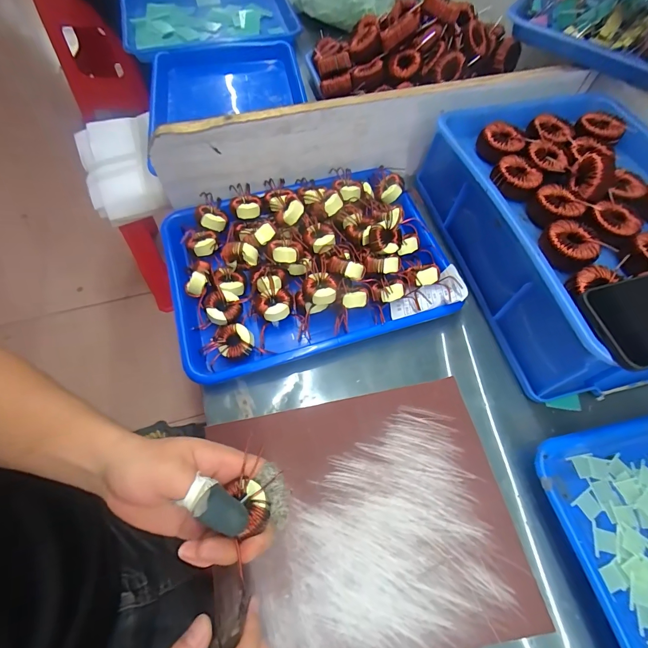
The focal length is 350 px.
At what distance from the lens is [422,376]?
0.406 metres

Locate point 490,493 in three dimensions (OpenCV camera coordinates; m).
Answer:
(0.163, 0.166, 0.345)

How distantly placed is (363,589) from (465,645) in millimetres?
93

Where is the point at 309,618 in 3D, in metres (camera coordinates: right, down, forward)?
(-0.012, 0.255, 0.303)

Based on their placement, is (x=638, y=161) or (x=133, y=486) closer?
(x=133, y=486)

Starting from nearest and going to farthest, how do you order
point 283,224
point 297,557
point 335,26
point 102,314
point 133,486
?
point 133,486 → point 297,557 → point 283,224 → point 335,26 → point 102,314

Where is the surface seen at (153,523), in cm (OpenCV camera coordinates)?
(-13.2, 15.4, 27.0)

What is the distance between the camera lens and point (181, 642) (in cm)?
23.6

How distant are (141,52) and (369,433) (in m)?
0.760

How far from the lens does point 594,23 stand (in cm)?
43.9

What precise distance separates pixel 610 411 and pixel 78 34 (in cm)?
223.3

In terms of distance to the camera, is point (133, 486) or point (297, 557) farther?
point (297, 557)

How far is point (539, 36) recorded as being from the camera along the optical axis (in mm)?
468

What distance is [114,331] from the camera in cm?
134.0

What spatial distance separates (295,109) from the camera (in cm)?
41.4

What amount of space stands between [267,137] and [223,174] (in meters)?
0.077

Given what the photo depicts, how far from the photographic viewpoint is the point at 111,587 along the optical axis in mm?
358

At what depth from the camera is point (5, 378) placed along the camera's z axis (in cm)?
30.4

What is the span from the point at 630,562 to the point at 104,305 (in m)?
1.439

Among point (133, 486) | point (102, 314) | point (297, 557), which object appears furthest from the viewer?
point (102, 314)

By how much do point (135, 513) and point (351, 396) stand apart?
0.738 ft

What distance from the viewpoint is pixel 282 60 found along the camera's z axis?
64.0cm

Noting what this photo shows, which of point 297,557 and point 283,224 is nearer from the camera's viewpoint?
point 297,557
